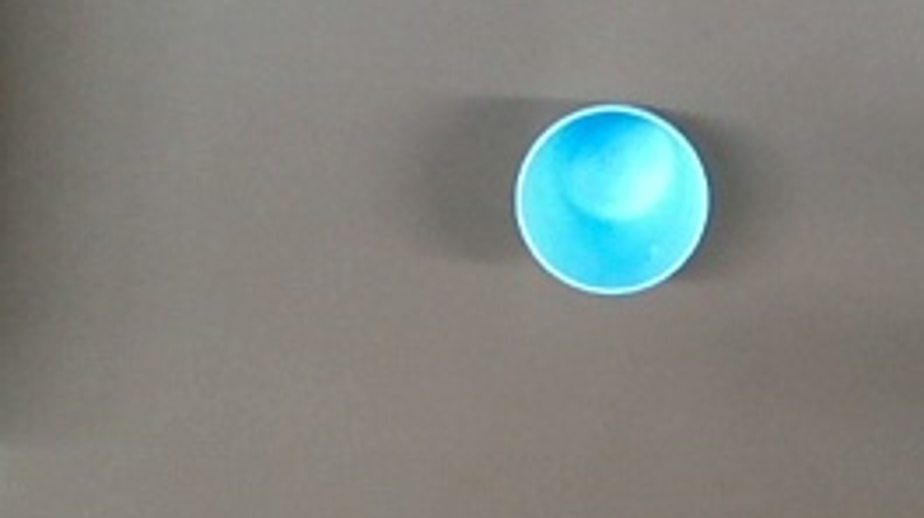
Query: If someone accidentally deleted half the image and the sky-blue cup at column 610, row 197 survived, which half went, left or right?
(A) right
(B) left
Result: B
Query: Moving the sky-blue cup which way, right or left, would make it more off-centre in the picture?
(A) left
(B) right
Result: B
